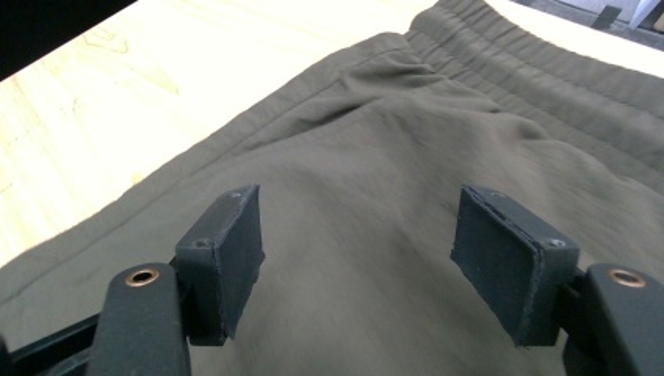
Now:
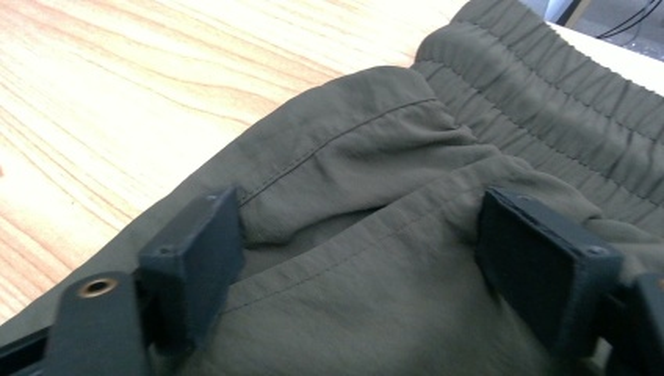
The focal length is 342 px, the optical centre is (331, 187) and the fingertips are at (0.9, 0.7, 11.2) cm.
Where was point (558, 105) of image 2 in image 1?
[490, 53]
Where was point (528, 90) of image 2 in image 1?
[471, 44]
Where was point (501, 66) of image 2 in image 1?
[454, 30]
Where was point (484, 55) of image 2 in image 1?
[443, 24]
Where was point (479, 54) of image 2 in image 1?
[440, 23]
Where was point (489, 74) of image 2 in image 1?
[446, 35]
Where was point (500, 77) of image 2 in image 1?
[453, 37]
